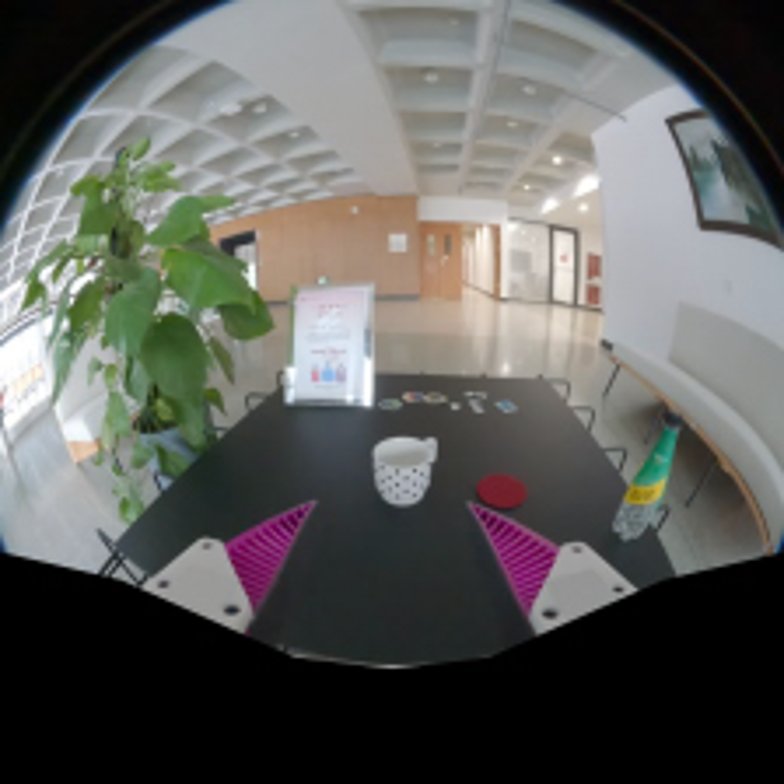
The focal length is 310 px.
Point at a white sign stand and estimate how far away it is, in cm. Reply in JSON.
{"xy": [334, 344], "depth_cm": 81.0}
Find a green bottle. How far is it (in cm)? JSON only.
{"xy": [645, 481], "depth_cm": 29.3}
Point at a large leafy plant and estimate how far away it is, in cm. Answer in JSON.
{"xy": [141, 299], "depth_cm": 37.7}
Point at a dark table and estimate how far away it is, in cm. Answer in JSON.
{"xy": [351, 579], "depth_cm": 32.5}
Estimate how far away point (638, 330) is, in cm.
230.1
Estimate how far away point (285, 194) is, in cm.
566.3
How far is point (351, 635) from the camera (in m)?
0.248
